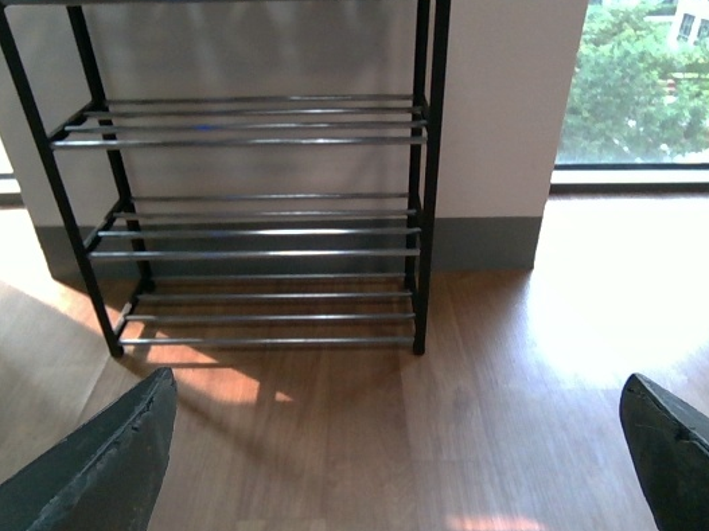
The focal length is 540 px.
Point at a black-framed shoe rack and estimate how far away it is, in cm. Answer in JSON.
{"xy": [159, 223], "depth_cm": 96.8}
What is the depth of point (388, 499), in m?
0.64
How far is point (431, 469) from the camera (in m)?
0.67
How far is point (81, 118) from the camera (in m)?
0.77
